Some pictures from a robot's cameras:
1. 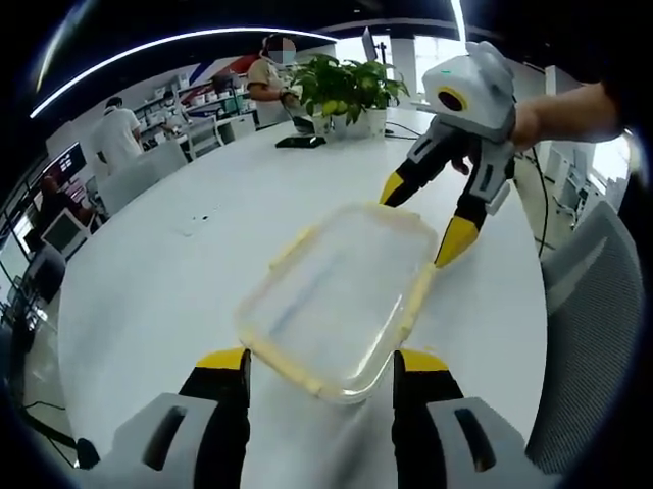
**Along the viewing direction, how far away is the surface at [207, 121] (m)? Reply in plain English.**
The surface at [207, 121] sits 2.34 metres from the camera.

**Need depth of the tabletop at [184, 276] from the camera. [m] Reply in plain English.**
Measured from the camera, the tabletop at [184, 276] is 0.27 metres away.

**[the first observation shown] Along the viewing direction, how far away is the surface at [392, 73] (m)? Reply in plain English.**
The surface at [392, 73] is at a depth of 3.49 metres.

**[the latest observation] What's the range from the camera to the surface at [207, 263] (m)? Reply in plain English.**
The photo places the surface at [207, 263] at a depth of 0.28 metres.

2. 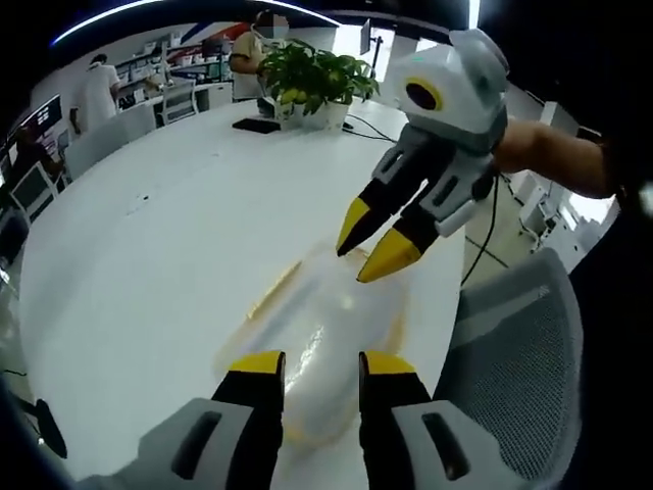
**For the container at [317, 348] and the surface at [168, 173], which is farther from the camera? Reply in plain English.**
Of the container at [317, 348] and the surface at [168, 173], the one with the larger depth is the surface at [168, 173].

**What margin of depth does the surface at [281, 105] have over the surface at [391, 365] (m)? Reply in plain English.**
Compared with the surface at [391, 365], the surface at [281, 105] is farther from the lens by 0.43 metres.

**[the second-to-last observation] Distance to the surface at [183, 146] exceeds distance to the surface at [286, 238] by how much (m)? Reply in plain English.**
Subtracting the depth of the surface at [286, 238] from that of the surface at [183, 146] gives 1.99 metres.

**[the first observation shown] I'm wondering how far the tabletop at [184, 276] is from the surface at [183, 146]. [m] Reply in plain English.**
The surface at [183, 146] and the tabletop at [184, 276] are 3.08 metres apart.

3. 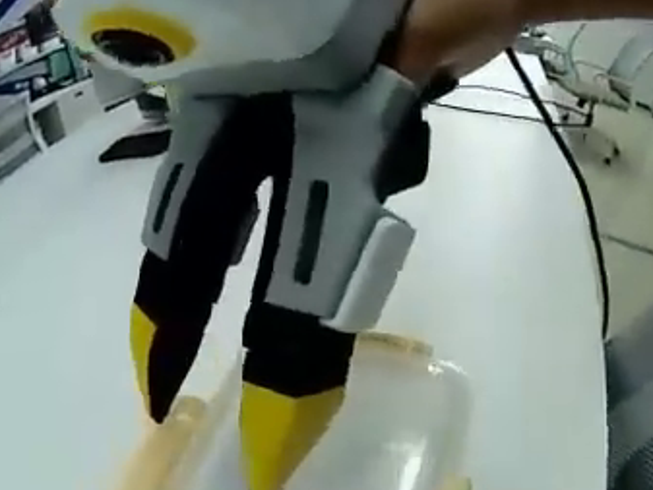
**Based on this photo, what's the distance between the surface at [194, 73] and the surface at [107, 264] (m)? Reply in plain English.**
Measured in 3D, the distance from the surface at [194, 73] to the surface at [107, 264] is 0.35 metres.

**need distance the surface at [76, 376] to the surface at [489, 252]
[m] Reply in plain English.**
Taking depth into account, the surface at [76, 376] and the surface at [489, 252] are 0.37 metres apart.

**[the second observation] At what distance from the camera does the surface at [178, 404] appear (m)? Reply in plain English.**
The distance from the camera to the surface at [178, 404] is 0.14 metres.

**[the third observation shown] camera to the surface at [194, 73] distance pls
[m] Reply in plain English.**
Looking through the camera, the surface at [194, 73] is about 0.11 metres away.

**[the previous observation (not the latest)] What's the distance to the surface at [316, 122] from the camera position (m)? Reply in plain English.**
The surface at [316, 122] appears at a camera distance of 0.64 metres.

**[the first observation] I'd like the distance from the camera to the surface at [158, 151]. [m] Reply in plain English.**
Relative to the camera, the surface at [158, 151] sits at a depth of 0.67 metres.

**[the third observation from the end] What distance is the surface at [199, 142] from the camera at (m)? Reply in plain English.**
The distance from the camera to the surface at [199, 142] comes out to 2.39 metres.

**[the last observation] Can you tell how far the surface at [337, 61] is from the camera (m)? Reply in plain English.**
The depth of the surface at [337, 61] is 0.09 metres.

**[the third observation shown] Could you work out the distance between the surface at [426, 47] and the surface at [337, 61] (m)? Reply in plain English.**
Going straight from the surface at [426, 47] to the surface at [337, 61] covers 0.03 metres.

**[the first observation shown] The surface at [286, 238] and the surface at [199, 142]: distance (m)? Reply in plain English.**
Straight-line distance, the surface at [286, 238] to the surface at [199, 142]: 3.08 metres.

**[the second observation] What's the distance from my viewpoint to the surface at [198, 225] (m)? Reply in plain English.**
The surface at [198, 225] has a depth from the camera of 0.30 metres.

